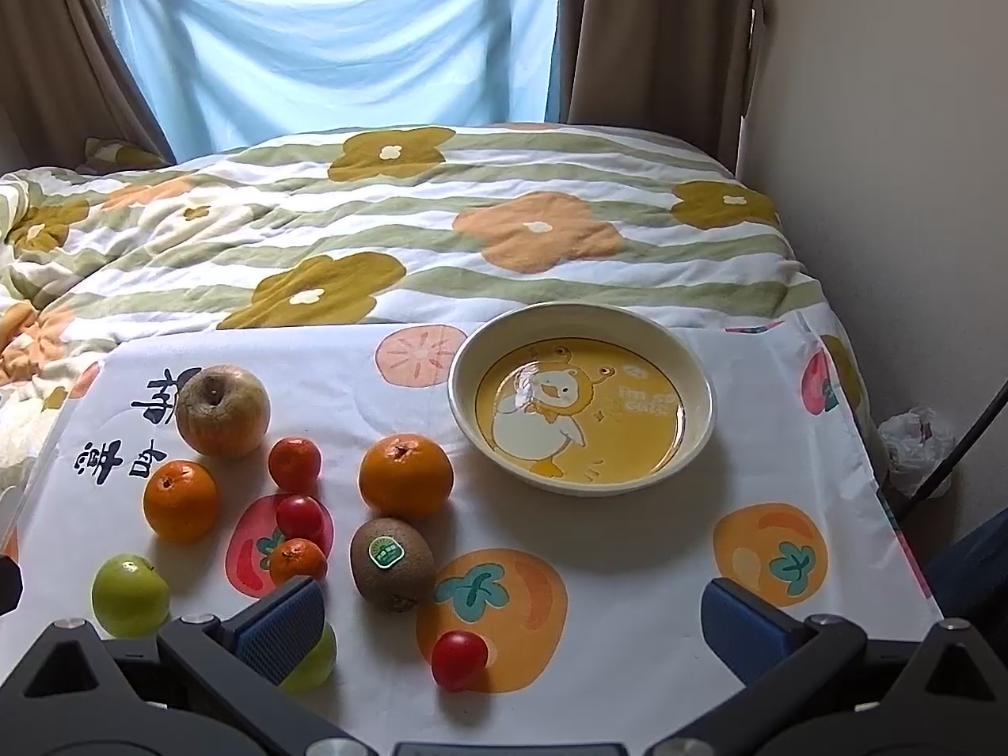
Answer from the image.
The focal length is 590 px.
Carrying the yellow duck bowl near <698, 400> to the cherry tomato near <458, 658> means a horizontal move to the left in the frame.
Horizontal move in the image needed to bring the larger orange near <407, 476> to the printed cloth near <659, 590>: right.
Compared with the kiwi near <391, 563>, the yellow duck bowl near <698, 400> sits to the right in the photo.
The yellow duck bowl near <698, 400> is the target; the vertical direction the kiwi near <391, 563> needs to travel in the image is up.
